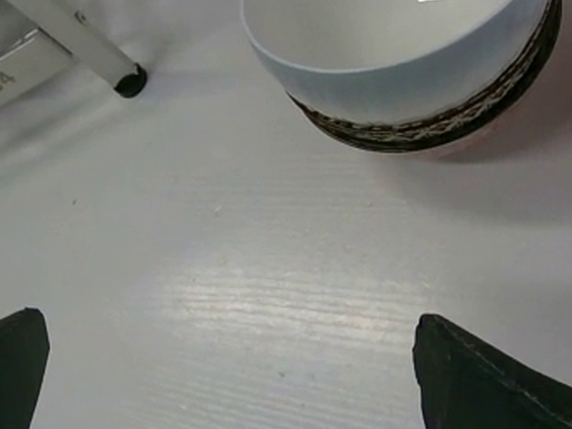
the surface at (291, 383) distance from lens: 31.7 centimeters
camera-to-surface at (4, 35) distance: 42.4 centimeters
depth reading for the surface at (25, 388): 13.3 centimeters
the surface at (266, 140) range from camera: 37.0 centimeters
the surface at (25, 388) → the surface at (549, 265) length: 23.0 centimeters
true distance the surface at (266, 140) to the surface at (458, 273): 13.1 centimeters
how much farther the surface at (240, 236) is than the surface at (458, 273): 5.3 centimeters
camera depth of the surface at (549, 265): 28.9 centimeters
